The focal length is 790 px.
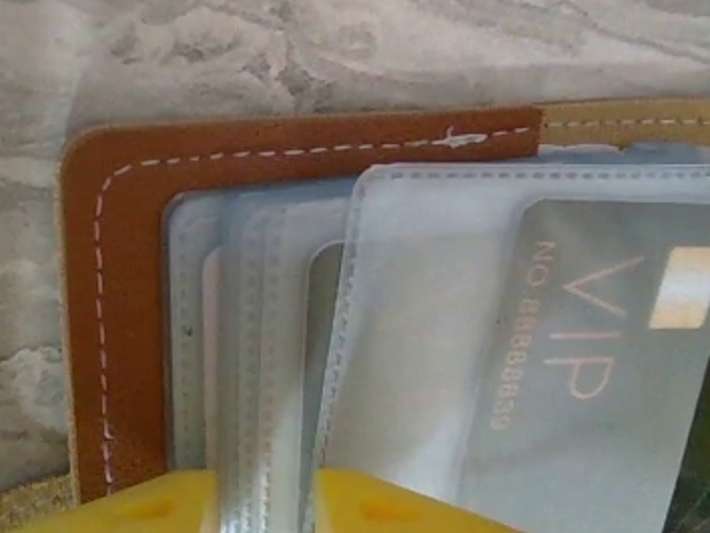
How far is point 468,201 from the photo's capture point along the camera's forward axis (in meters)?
0.086

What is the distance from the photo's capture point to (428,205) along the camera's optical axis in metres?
0.084

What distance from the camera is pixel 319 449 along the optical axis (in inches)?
3.61

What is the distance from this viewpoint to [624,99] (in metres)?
0.106

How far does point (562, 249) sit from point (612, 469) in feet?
0.115

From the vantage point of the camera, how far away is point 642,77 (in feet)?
0.351

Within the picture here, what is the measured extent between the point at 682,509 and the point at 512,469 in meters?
0.032

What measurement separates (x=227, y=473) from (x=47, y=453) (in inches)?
0.84

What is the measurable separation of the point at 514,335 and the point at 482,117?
25 millimetres

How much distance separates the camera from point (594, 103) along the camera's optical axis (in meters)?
0.102

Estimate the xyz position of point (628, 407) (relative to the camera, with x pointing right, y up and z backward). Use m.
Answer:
(0.034, -0.018, -0.106)

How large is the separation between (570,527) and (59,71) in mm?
87

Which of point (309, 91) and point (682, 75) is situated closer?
point (309, 91)

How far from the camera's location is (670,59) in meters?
0.108

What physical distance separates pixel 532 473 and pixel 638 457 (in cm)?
1.6

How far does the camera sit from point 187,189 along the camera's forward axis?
79 millimetres

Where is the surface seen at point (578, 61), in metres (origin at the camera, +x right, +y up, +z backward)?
(0.028, 0.026, -0.101)

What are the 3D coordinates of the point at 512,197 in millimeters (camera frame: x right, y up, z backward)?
(17, 8, -87)

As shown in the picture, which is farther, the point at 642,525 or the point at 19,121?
the point at 642,525

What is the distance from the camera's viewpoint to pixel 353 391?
9.0 centimetres
